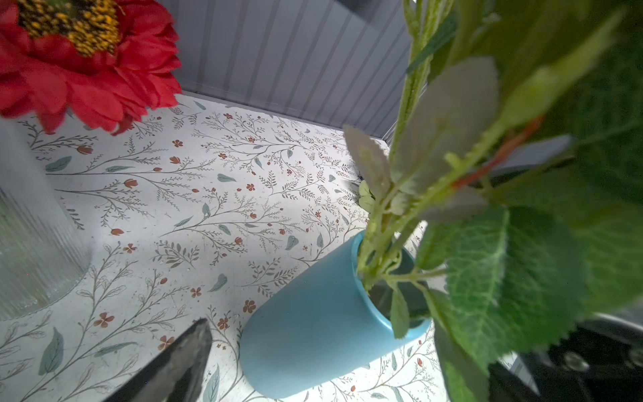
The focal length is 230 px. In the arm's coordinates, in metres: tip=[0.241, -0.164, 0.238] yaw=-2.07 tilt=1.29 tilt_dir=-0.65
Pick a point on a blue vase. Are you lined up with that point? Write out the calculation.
Blue vase: at (318, 331)
Spot straight below the gripper: (218, 401)
Offset right in the picture: about 0.031 m
Offset up in the picture: about 0.021 m
Picture right, in the arm's axes = (cos(yaw), sin(yaw)) = (cos(-2.07), sin(-2.07)) = (-0.479, -0.878)
Picture up, in the arm's axes = (-sin(yaw), cos(yaw)) = (0.878, -0.479)
Move = offset right * picture right + offset up * picture up = 0.031 * (-0.479, -0.878) + 0.021 * (0.878, -0.479) = (0.004, -0.037) m
New position = tip + move = (0.241, -0.164) + (0.004, -0.037) = (0.245, -0.201) m
Distance to move = sqrt(0.004^2 + (-0.037)^2) = 0.037 m
Lined up (within 0.02 m)? 0.037 >= 0.02, so no
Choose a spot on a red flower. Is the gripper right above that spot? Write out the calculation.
Red flower: at (105, 84)
Spot straight below the gripper: (218, 401)
Offset right in the picture: about -0.108 m
Offset up in the picture: about 0.064 m
Picture right, in the arm's axes = (cos(yaw), sin(yaw)) = (cos(-2.07), sin(-2.07)) = (-0.479, -0.878)
Picture up, in the arm's axes = (-sin(yaw), cos(yaw)) = (0.878, -0.479)
Move = offset right * picture right + offset up * picture up = -0.108 * (-0.479, -0.878) + 0.064 * (0.878, -0.479) = (0.108, 0.064) m
New position = tip + move = (0.241, -0.164) + (0.108, 0.064) = (0.349, -0.100) m
Distance to move = sqrt(0.108^2 + 0.064^2) = 0.126 m
Lined up (within 0.02 m)? 0.126 >= 0.02, so no
